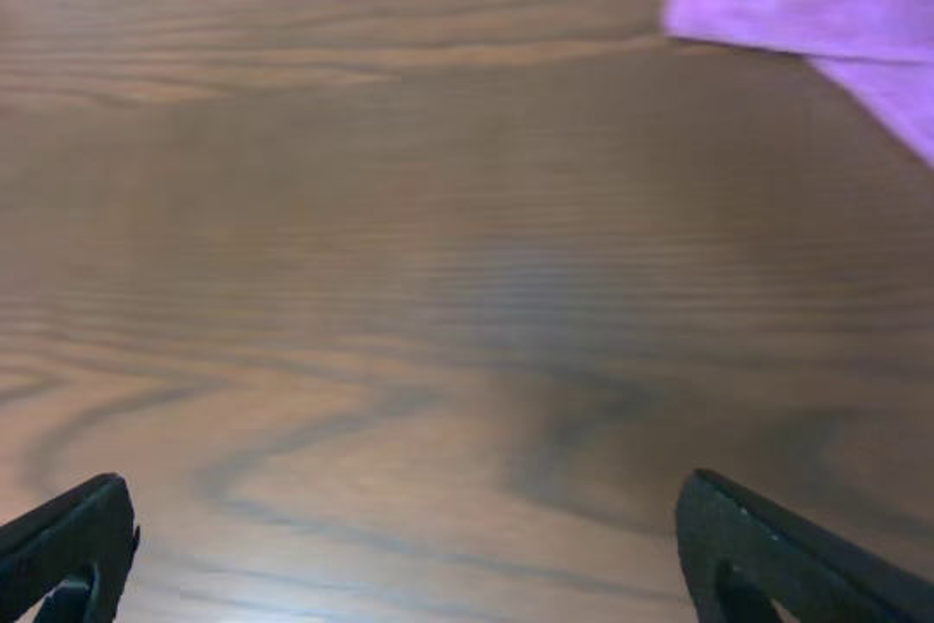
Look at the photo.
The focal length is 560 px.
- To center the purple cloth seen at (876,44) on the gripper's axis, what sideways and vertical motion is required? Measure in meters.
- right by 0.212 meters, then up by 0.076 meters
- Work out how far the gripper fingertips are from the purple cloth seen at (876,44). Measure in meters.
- about 0.303 meters
